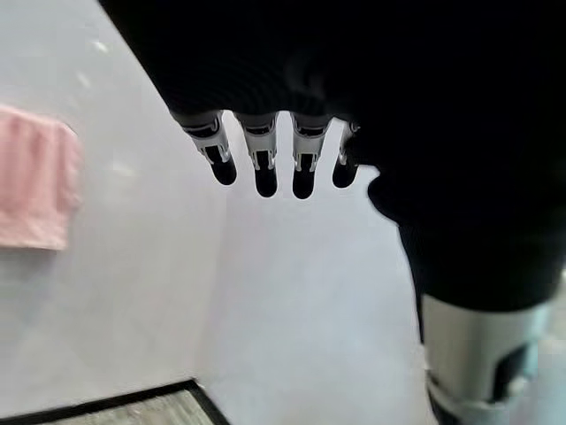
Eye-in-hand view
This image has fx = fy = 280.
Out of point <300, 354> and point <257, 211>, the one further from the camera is point <257, 211>.
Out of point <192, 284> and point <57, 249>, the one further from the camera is point <192, 284>.
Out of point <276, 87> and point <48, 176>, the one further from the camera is point <48, 176>.
